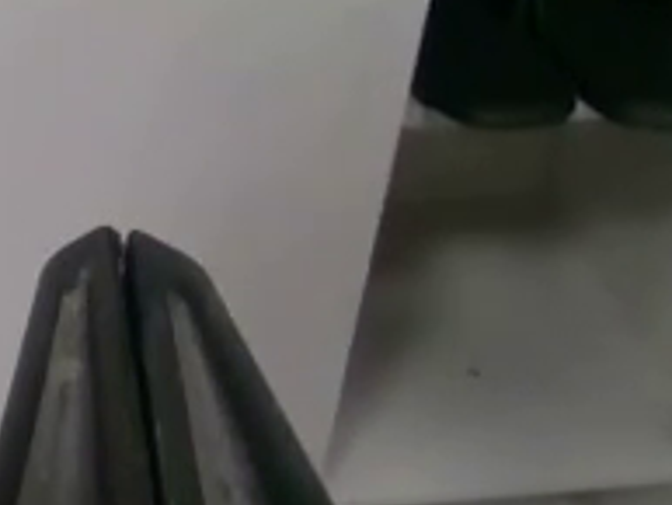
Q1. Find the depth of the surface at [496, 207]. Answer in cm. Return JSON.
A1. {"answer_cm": 78.7}

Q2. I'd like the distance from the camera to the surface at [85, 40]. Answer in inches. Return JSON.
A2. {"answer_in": 15.4}

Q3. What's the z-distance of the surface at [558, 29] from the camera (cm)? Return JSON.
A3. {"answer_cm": 55.0}

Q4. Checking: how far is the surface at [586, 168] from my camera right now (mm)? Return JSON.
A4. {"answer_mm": 775}

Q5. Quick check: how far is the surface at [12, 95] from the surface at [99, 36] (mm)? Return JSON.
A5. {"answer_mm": 37}

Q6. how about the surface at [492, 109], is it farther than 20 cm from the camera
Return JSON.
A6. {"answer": true}

